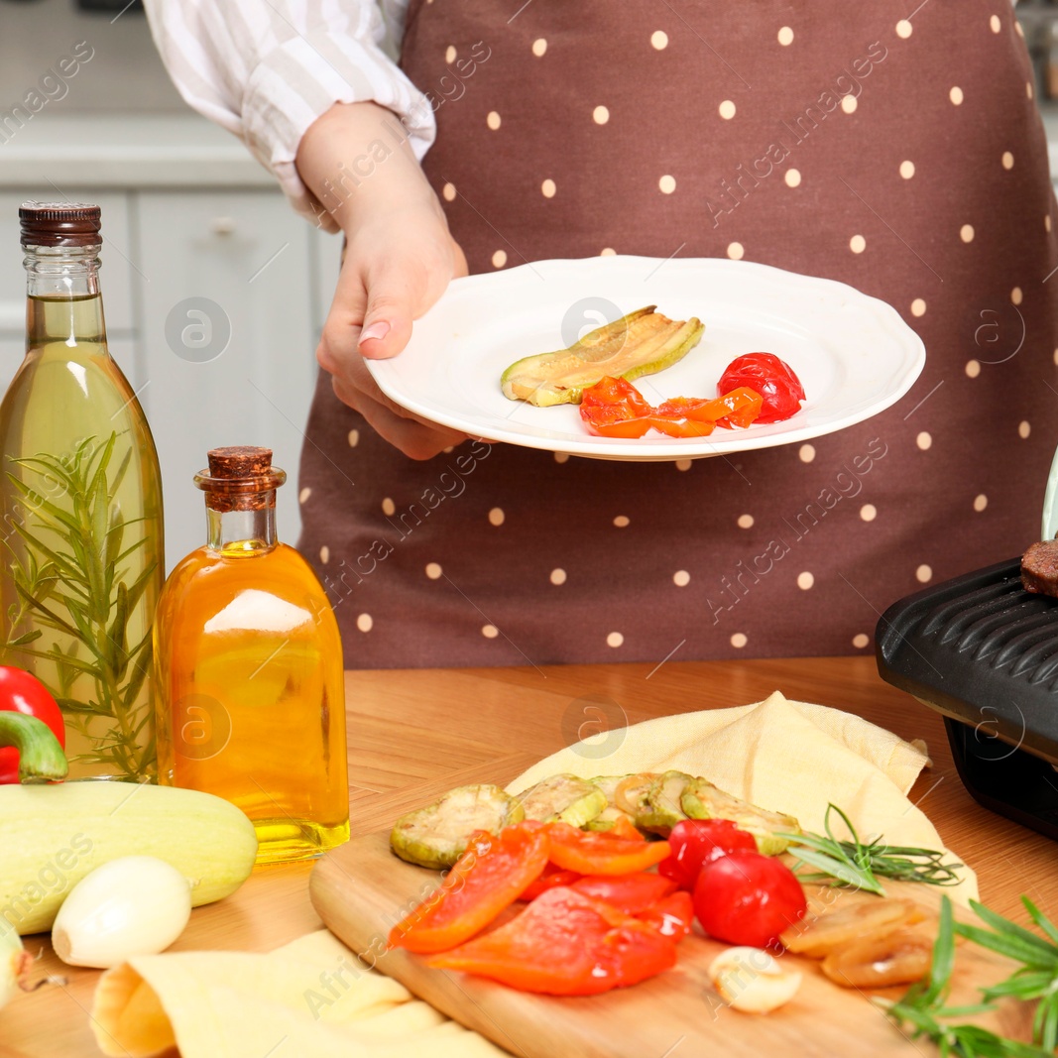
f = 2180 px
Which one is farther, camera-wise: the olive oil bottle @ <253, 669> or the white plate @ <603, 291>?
The white plate is the more distant one.
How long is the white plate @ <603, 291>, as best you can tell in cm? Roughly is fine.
I'd say 28 cm.
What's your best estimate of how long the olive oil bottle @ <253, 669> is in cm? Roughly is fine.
Roughly 16 cm.
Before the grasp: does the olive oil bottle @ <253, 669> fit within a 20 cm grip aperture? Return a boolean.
True
